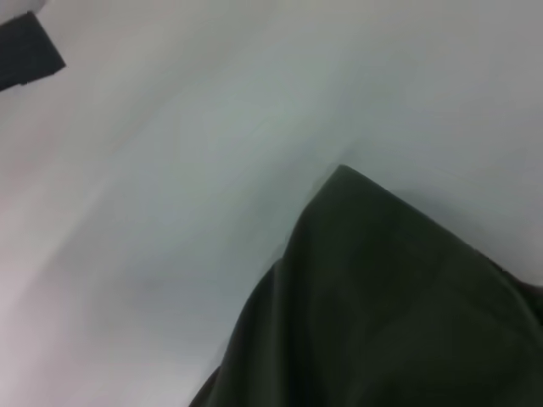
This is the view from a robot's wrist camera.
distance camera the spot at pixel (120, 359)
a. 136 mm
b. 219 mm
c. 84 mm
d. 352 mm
d
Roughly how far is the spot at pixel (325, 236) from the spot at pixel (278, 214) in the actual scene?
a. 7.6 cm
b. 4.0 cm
a
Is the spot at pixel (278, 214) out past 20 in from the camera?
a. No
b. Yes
a
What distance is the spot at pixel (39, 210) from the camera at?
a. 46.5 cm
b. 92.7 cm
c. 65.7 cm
a
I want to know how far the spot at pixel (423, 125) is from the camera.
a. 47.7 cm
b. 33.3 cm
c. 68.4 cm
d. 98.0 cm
b
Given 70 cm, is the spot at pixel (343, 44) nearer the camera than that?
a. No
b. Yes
b
